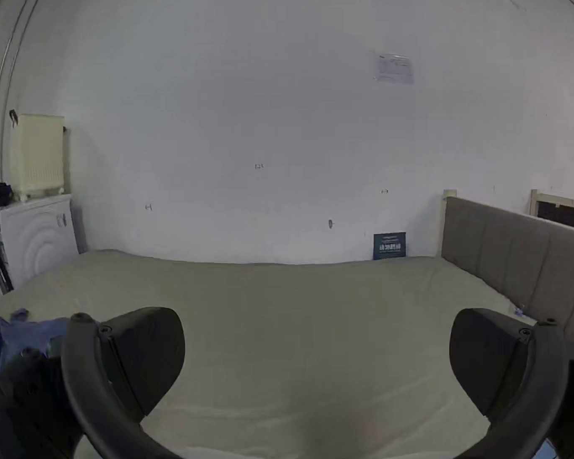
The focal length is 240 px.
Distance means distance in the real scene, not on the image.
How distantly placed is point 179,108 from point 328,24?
2.846 ft

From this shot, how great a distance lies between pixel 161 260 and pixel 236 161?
0.65 metres

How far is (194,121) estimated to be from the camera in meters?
1.05

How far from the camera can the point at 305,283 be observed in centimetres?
93.5

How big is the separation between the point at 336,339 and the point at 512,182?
4.654ft

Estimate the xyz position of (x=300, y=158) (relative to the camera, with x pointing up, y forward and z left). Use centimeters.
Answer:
(32.5, 106.0, -5.8)

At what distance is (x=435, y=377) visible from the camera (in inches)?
15.77

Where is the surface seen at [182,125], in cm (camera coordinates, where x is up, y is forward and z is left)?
(49.6, 105.8, 54.0)

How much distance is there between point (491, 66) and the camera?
0.82 meters

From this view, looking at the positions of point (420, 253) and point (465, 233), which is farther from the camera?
point (420, 253)

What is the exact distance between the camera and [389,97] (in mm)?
954

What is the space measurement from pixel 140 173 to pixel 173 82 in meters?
0.51

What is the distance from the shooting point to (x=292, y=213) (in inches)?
44.13

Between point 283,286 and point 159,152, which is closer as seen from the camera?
point 283,286

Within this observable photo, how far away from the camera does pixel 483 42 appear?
77.6 cm

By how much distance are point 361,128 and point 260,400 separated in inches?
43.03

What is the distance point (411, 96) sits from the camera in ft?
3.09

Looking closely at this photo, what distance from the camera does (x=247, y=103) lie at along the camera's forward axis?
1.01m

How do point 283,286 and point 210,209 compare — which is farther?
point 210,209

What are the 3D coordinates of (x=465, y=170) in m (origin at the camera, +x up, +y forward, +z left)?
(0.290, 1.009, -0.954)

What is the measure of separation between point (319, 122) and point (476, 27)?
1.25 meters
